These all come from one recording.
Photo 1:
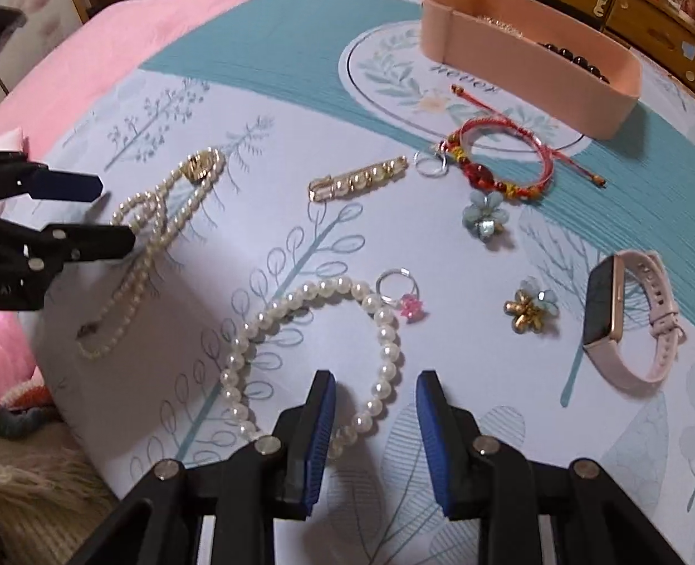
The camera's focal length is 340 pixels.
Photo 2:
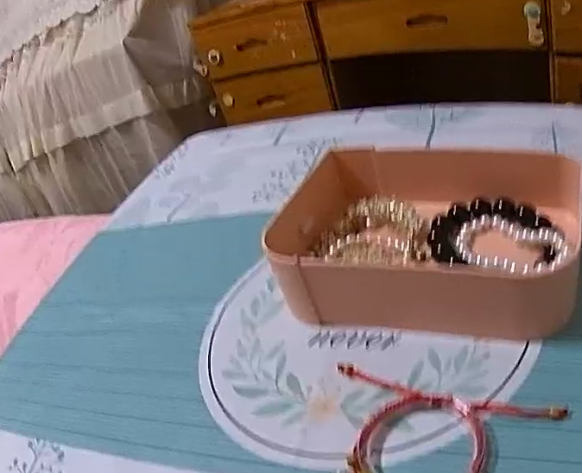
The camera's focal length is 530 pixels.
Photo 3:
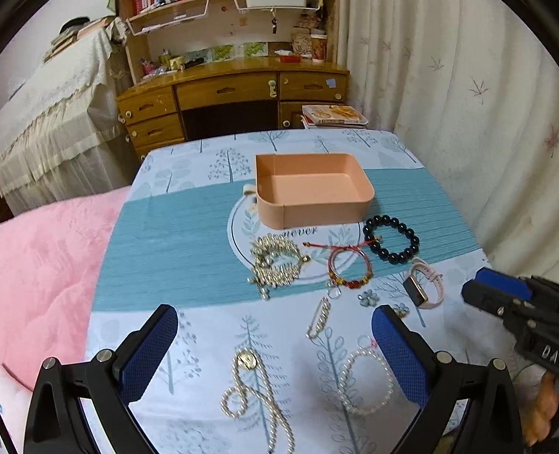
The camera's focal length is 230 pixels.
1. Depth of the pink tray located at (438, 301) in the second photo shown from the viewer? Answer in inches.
10.1 in
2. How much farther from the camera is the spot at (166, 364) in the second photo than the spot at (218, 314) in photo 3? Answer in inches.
2.7 in
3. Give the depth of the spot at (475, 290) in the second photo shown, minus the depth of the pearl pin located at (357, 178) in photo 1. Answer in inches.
3.0 in
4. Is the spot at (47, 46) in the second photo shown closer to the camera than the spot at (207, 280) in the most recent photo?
No
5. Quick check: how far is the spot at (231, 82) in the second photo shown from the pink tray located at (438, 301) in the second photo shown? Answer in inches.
47.1 in
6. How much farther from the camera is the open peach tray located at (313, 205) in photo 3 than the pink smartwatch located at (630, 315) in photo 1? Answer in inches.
7.0 in
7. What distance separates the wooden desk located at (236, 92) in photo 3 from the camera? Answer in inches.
38.0 in
